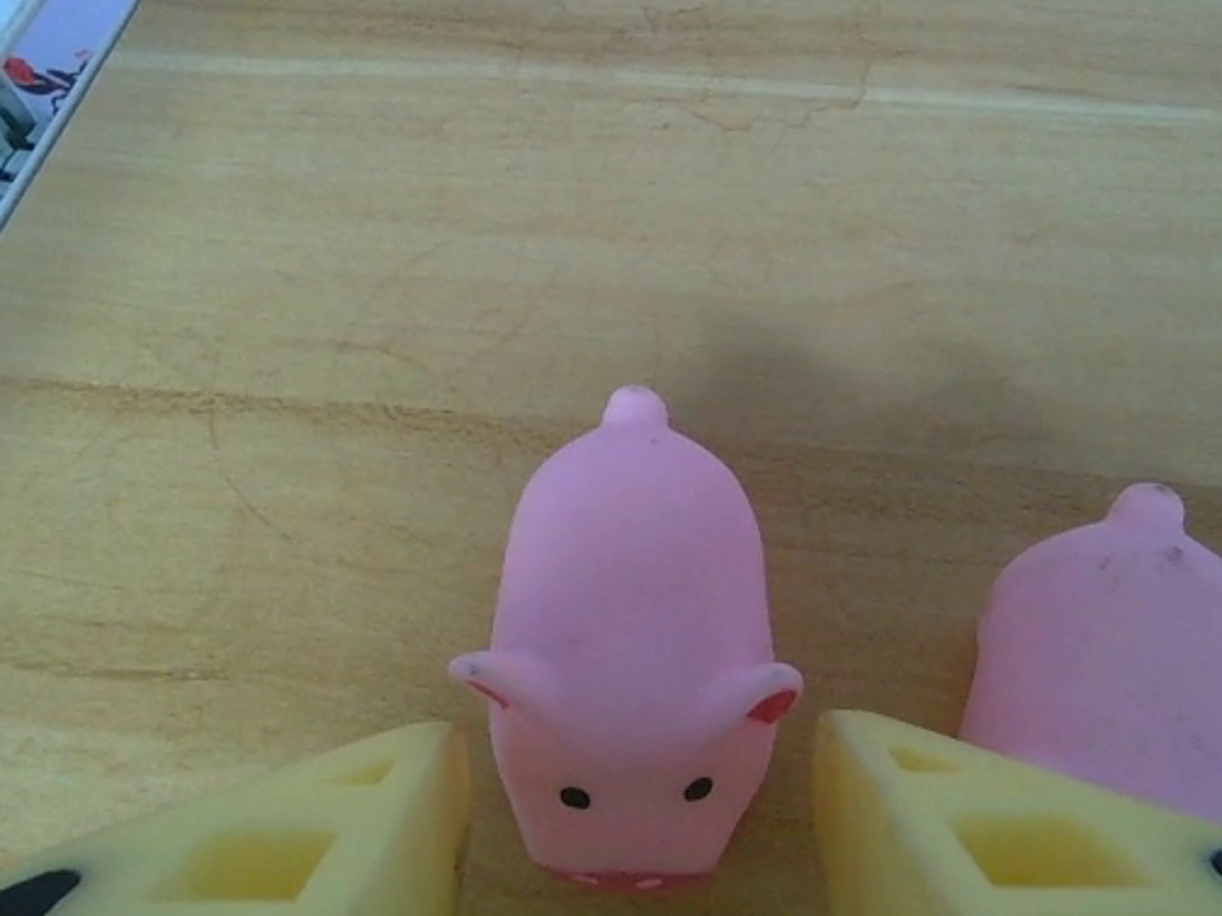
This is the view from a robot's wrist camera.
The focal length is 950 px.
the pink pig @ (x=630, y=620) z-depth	90 mm
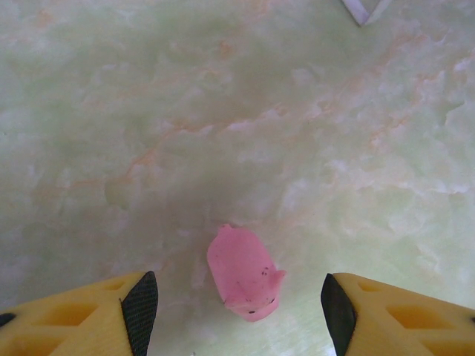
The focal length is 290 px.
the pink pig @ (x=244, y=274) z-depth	137 mm
